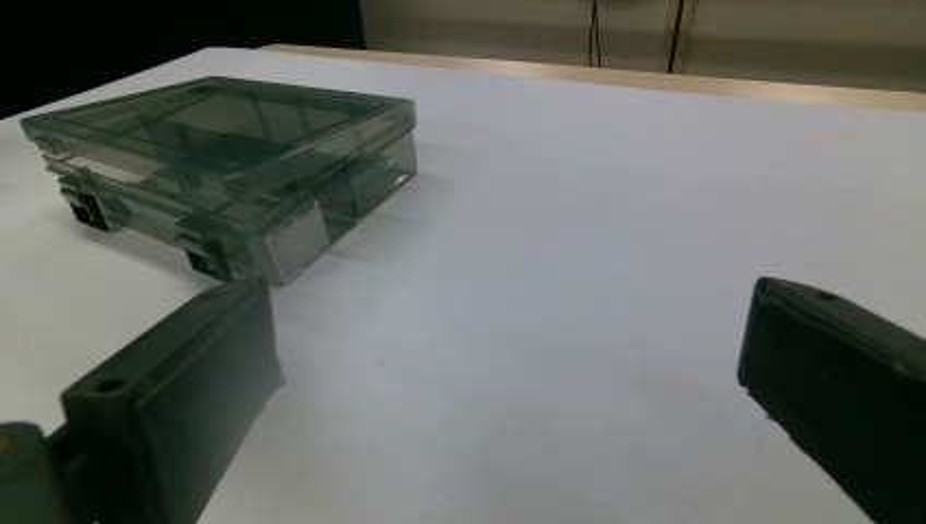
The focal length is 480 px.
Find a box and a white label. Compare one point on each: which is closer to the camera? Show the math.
Box: at (188, 180), depth: about 21.1 cm
White label: at (298, 241), depth: about 23.3 cm
Depths: 21.1 < 23.3
Closer to the camera: box
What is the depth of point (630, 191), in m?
0.27
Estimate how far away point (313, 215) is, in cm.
23.7
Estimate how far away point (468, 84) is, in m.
0.43
